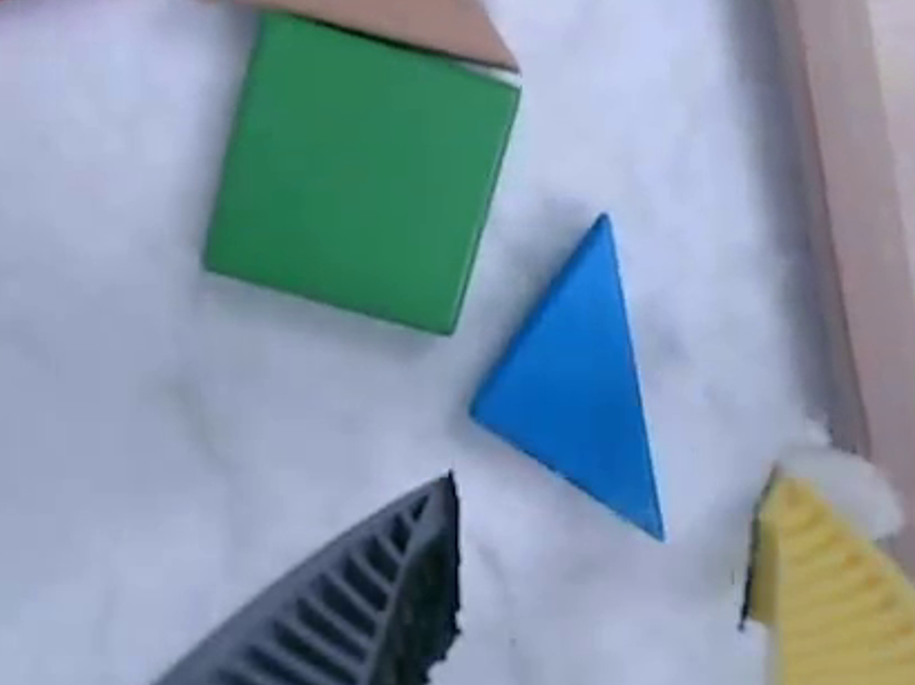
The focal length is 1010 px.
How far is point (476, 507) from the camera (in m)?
0.15
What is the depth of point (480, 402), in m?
0.14
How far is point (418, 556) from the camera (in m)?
0.11
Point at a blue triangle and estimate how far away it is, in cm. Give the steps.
Position in the image: (570, 387)
Endpoints: (472, 404), (639, 375)
Apparent size = sqrt((639 - 472)**2 + (404 - 375)**2) = 169 px
True size ~ 2.4 cm
Distance = focal length * true size / apparent size = 1010 * 2.4 / 169 = 14.3 cm
